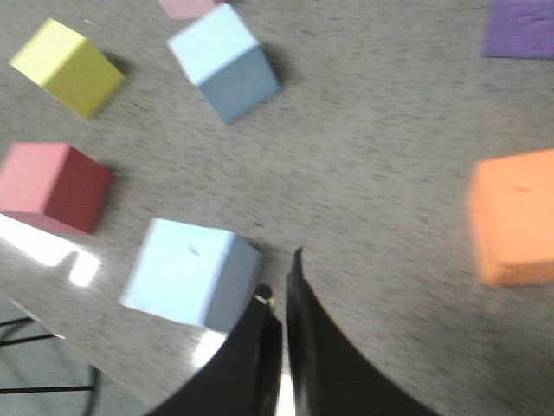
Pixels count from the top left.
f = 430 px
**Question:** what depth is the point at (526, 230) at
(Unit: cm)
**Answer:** 21.7 centimetres.

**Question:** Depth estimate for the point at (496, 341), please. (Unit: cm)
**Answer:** 25.5 centimetres.

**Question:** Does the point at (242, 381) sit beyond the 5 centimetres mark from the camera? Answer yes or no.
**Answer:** Yes.

